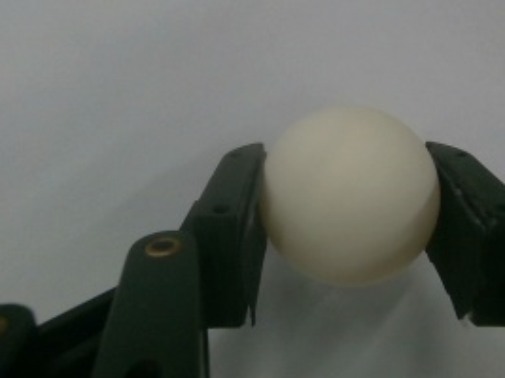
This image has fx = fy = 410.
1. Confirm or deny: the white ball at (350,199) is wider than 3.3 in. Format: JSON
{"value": false}
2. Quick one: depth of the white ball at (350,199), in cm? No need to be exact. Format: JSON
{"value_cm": 8}
